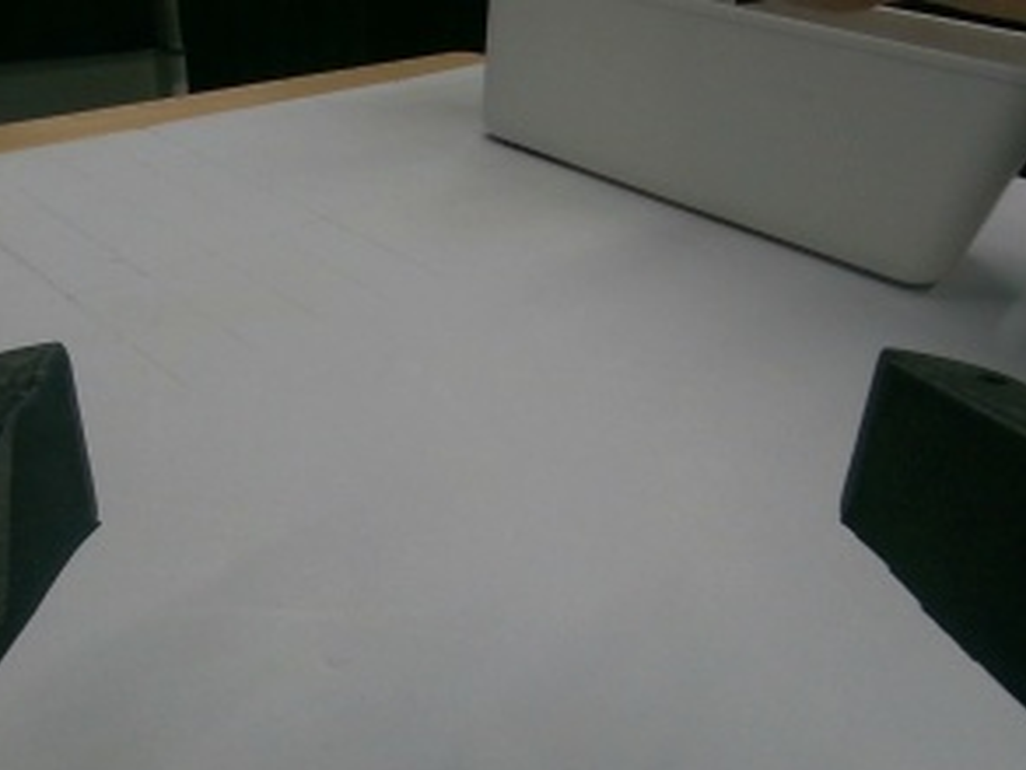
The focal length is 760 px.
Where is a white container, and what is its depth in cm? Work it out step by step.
Pixel: (775, 124)
Edges: (488, 60), (1020, 169)
Span in the image = √((1020 − 488)² + (169 − 60)²) = 543 px
Actual span ≈ 25.8 cm
Depth = focal length × actual span ÷ span in the image = 760 × 25.8 ÷ 543 = 36.1 cm
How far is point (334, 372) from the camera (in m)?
0.256
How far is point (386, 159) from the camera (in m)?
0.423
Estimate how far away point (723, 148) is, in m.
0.365
